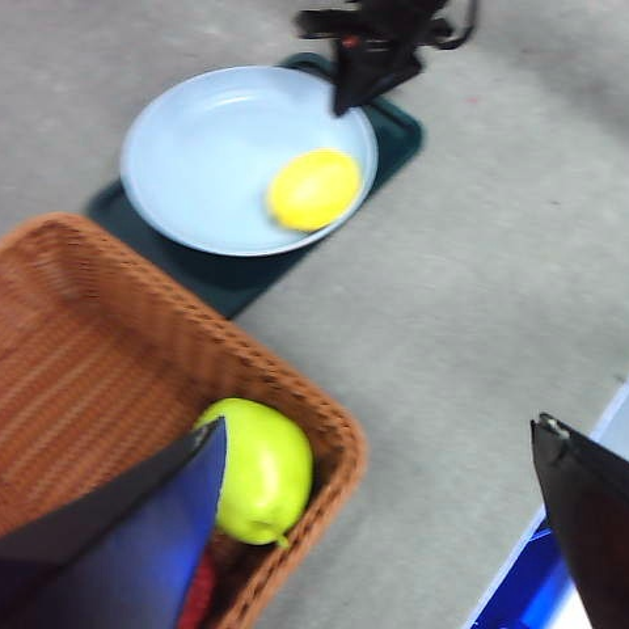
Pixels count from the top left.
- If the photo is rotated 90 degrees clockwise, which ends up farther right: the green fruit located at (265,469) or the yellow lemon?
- the yellow lemon
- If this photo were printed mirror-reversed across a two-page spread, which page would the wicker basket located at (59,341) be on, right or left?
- right
